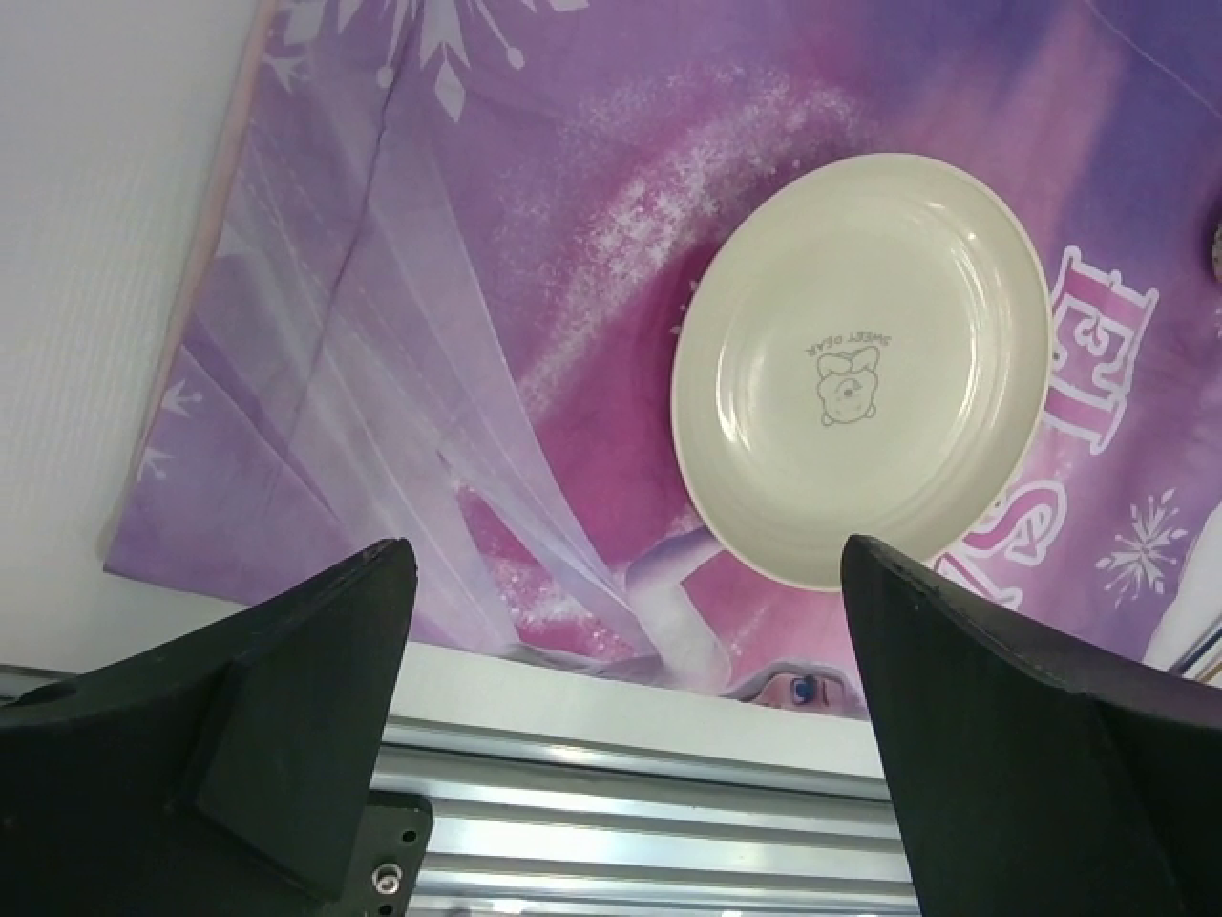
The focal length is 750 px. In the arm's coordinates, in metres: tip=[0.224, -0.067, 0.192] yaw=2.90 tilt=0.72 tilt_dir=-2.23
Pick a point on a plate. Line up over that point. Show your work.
Plate: pixel (860, 386)
Where the gripper would land: (488, 419)
Error right in the picture ~ 0.178 m
Error up in the picture ~ 0.007 m
Picture right, in the arm's axes = (cos(yaw), sin(yaw)) = (cos(2.90), sin(2.90)) = (-0.971, 0.239)
Picture up, in the arm's axes = (-sin(yaw), cos(yaw)) = (-0.239, -0.971)
Move = error right * picture right + error up * picture up = 0.178 * (-0.971, 0.239) + 0.007 * (-0.239, -0.971) = (-0.175, 0.036) m
Target = tip + move = (0.224, -0.067) + (-0.175, 0.036) = (0.049, -0.031) m
Length of the move = sqrt((-0.175)**2 + 0.036**2) = 0.179 m
Lined up before moving (within 0.02 m)? 0.179 >= 0.02, so no
